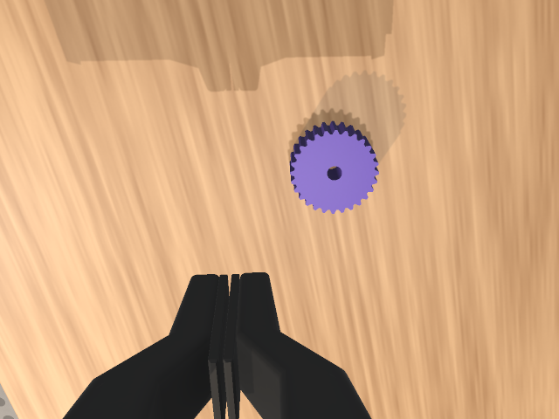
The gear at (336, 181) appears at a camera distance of twenty-one centimetres.
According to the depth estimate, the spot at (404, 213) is twenty-two centimetres from the camera.
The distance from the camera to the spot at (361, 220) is twenty-three centimetres.
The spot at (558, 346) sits twenty-five centimetres from the camera.
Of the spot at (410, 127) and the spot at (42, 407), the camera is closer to the spot at (410, 127).
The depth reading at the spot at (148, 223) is twenty-three centimetres.
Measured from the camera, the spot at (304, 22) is nineteen centimetres away.
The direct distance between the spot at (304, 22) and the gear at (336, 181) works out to six centimetres.
